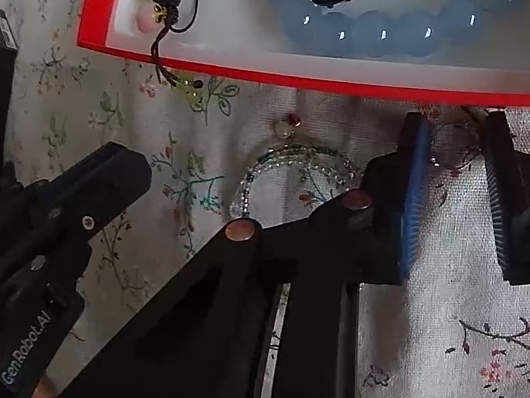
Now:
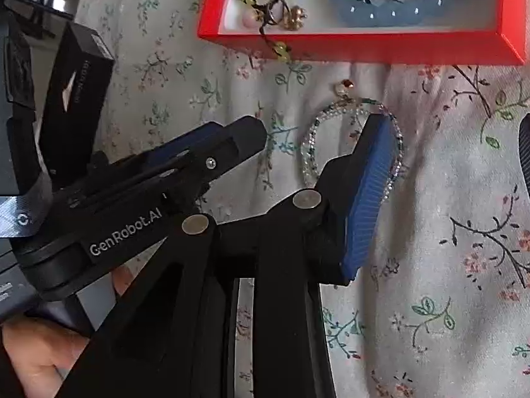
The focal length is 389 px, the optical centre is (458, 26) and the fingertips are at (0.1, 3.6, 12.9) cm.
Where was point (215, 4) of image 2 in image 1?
out of view
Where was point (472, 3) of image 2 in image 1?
out of view
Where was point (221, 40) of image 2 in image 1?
[105, 48]
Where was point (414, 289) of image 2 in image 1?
out of view
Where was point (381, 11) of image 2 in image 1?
[360, 28]
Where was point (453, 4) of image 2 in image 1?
[496, 23]
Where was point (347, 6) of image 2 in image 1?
[297, 12]
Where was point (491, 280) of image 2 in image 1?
[518, 390]
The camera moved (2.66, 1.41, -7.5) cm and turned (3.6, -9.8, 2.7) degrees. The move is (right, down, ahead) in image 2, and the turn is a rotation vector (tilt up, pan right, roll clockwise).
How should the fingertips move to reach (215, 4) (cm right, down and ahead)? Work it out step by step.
Same point in image 1: out of view, so can't triangulate
Depth by eye ≈ 20.4 cm
Right of the camera ≈ -14.8 cm
Down from the camera ≈ -1.3 cm
Offset = (right, down, depth) - fingertips = (-14.8, -1.3, 20.4) - (0.1, 3.6, 12.9) = (-14.9, -4.9, 7.5) cm
Is that point where the fingertips would close? no
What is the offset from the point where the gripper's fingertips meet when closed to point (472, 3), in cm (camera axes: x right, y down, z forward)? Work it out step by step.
Same point in image 1: out of view, so can't triangulate
Depth by eye ≈ 15.9 cm
Right of the camera = (x - centre x) * depth / focal length = (472 - 458) * 15.9 / 389 = 0.6 cm
Down from the camera = (y - centre y) * depth / focal length = (3 - 26) * 15.9 / 389 = -0.9 cm
Offset = (right, down, depth) - fingertips = (0.6, -0.9, 15.9) - (0.1, 3.6, 12.9) = (0.5, -4.5, 3.0) cm
Is that point where the fingertips would close? no
